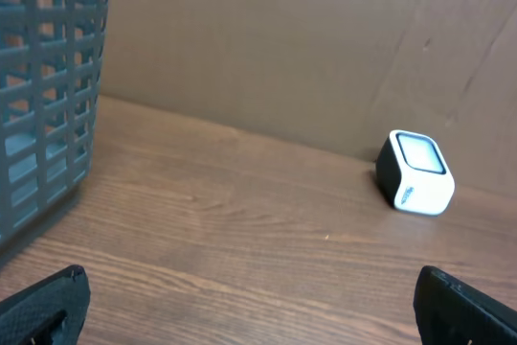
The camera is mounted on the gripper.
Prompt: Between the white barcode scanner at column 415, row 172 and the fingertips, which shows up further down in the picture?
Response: The fingertips

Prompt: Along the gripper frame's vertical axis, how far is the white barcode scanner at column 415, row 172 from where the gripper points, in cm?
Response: Down: 12.9 cm

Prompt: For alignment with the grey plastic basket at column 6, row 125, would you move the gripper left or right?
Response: Left

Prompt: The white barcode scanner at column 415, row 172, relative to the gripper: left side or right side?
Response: Right

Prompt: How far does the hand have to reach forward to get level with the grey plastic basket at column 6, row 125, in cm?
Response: 11.8 cm

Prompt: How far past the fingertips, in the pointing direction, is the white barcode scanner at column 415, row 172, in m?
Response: 0.346 m

